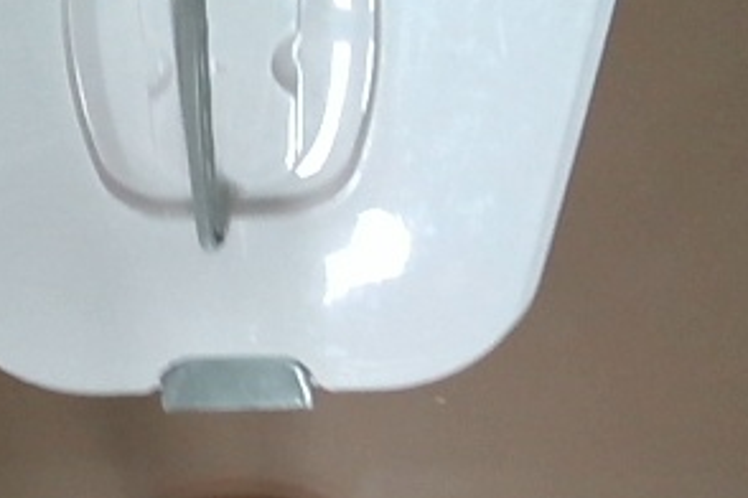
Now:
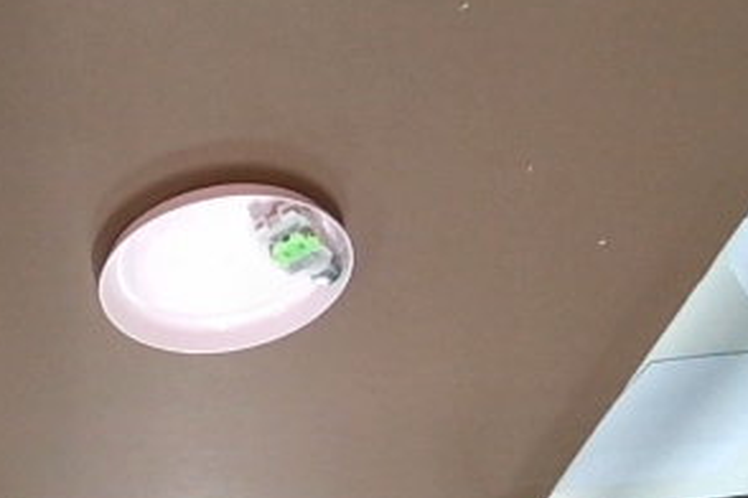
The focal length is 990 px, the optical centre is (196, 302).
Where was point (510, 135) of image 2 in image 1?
[498, 492]
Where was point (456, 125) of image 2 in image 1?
[446, 482]
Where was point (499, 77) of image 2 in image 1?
[481, 450]
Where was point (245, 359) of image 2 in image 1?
out of view
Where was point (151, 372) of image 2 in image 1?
out of view
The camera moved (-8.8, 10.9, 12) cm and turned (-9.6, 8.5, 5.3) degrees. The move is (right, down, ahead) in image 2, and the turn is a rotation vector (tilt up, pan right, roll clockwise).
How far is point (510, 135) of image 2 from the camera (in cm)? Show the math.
Same point in image 1: (498, 492)
Lens distortion: small
Without the rotation = (498, 492) rotated by (9.6, -8.5, -5.3) degrees = (348, 300)
Parallax in y = 300 - 135 = 165 px
Pixels from centre = 300 - 302 = -2 px
Depth = (focal length * move down - pixels from centre * move ahead) / parallax = (990 * 10.9 - (-2) * 12) / 165 = (10791 - (-24)) / 165 = 10815 / 165 = 65.5 cm
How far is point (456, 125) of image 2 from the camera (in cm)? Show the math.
Same point in image 1: (446, 482)
Lens distortion: small
Without the rotation = (446, 482) rotated by (9.6, -8.5, -5.3) degrees = (299, 295)
Parallax in y = 295 - 125 = 170 px
Pixels from centre = 295 - 302 = -7 px
Depth = (focal length * move down - pixels from centre * move ahead) / parallax = (990 * 10.9 - (-7) * 12) / 170 = (10791 - (-84)) / 170 = 10875 / 170 = 64.0 cm
